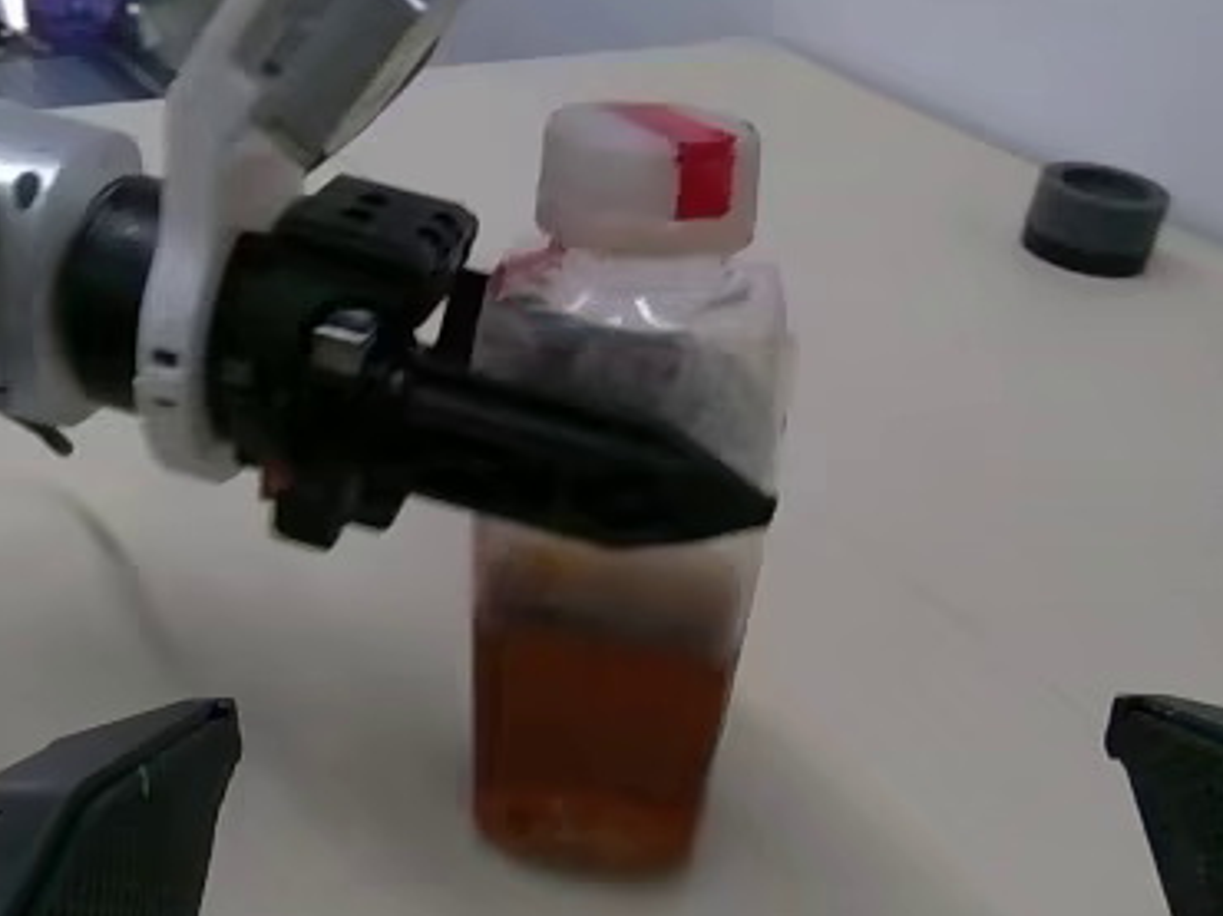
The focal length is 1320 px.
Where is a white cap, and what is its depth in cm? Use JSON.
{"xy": [639, 180], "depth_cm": 22.8}
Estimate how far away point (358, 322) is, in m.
0.243
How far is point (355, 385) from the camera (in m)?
0.241
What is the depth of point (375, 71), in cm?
23.4
